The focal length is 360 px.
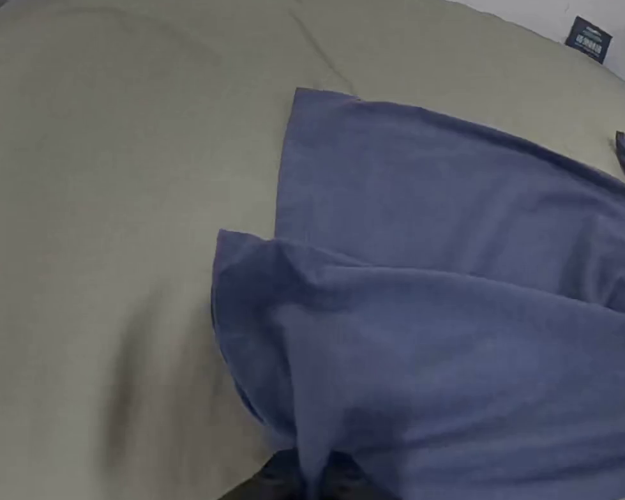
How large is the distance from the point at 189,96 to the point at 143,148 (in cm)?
7.7

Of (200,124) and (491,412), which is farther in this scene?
(200,124)

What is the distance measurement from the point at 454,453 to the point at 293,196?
0.17 metres

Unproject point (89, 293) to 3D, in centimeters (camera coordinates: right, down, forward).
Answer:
(-12.4, 2.0, 17.6)

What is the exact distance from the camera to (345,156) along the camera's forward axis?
0.26m

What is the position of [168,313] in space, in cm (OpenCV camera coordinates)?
(-7.4, 3.1, 17.4)

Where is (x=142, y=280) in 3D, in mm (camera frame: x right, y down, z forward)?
(-93, 14, 184)

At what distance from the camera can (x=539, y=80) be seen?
19.50 inches

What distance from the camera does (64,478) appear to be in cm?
12.0

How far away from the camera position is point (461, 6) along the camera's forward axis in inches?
31.16

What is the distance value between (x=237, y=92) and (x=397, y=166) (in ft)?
0.51

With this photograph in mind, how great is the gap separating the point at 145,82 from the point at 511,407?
386mm

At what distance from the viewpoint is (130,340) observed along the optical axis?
16.4 centimetres

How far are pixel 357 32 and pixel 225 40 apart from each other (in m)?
0.18

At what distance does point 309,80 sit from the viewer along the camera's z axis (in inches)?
12.95

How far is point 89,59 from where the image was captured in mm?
342

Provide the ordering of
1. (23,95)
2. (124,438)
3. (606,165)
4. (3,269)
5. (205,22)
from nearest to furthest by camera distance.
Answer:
1. (124,438)
2. (3,269)
3. (23,95)
4. (606,165)
5. (205,22)

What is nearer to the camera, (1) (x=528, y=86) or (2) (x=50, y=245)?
(2) (x=50, y=245)

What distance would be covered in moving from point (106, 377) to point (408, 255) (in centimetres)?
17.6

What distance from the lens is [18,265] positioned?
0.596ft

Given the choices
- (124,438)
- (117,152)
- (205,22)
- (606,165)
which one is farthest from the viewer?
(205,22)

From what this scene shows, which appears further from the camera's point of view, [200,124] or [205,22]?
[205,22]

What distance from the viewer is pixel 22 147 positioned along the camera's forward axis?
9.65 inches
